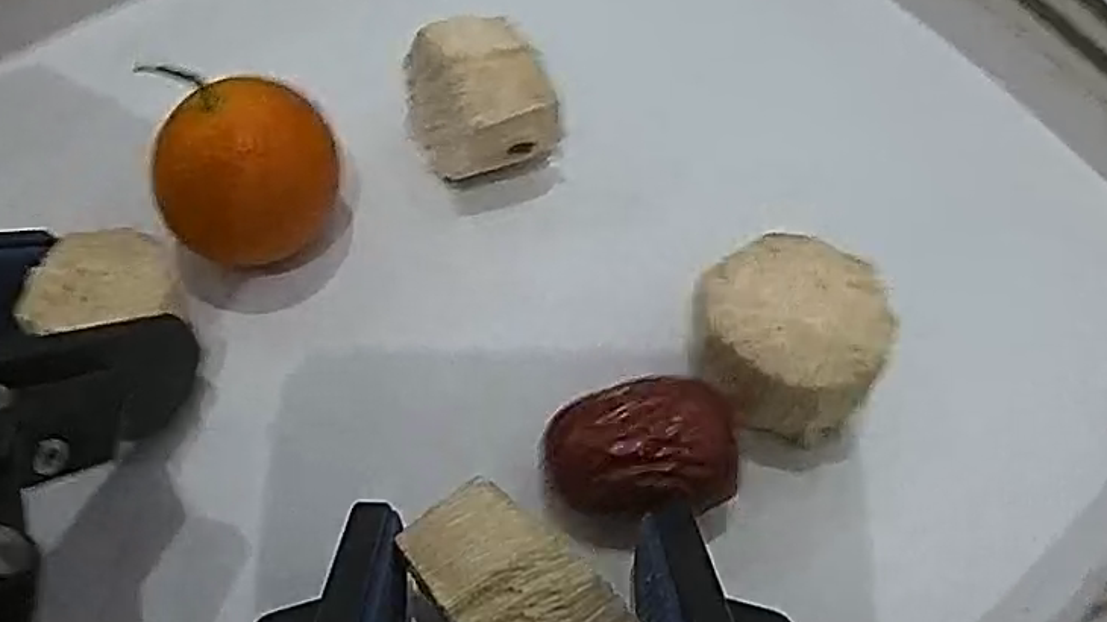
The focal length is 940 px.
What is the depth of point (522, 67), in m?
0.157
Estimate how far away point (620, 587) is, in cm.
12.9
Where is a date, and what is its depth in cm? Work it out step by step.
Location: (634, 443)
Edge pixels: (543, 448), (735, 440)
Size in the image = √((735 − 543)² + (448 − 440)²) = 192 px
Real size ≈ 2.7 cm
Depth = focal length × real size / size in the image = 940 × 2.7 / 192 = 13.2 cm
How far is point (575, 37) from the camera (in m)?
0.197
